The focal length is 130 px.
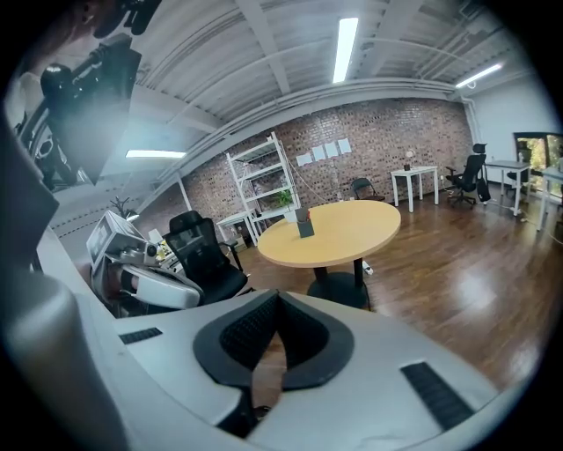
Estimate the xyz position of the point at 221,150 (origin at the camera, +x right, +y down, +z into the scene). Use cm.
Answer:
(-139.5, -180.3, 281.1)

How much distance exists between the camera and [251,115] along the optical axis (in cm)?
210.2

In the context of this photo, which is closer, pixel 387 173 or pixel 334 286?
pixel 334 286

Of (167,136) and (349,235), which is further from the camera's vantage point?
(167,136)

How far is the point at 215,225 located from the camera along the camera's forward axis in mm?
3544

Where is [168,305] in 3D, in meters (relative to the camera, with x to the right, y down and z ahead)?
(-0.116, 0.084, 0.103)

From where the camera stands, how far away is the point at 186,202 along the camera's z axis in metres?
3.40

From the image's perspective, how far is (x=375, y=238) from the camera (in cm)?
49.5

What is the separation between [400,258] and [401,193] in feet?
6.53

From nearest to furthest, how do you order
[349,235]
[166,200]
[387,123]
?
[349,235], [387,123], [166,200]

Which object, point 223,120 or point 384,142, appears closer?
point 384,142

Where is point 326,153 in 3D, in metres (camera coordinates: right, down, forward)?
(0.954, -1.431, 2.399)

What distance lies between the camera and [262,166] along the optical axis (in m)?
2.76

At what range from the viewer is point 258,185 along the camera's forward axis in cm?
247.3

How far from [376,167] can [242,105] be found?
3.00m

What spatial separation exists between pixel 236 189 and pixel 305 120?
2.19 m

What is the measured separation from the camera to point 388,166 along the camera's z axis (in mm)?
2156

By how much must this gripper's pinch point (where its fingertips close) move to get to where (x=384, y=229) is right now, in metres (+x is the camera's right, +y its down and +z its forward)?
(0.496, -0.033, 0.414)

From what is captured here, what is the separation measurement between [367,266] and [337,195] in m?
1.76

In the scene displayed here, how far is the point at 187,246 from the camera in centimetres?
115.3

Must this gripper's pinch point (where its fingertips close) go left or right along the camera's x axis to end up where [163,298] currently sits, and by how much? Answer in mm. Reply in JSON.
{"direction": "left", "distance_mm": 114}

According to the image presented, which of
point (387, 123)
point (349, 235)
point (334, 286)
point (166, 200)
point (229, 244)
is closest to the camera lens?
point (349, 235)

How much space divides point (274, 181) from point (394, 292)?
272.4 centimetres

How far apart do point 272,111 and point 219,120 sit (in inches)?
45.51

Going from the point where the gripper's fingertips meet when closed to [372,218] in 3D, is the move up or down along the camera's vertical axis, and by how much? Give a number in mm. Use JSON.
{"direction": "up", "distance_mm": 88}

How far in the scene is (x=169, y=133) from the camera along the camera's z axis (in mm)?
1897

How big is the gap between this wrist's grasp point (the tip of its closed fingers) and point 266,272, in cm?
180.4
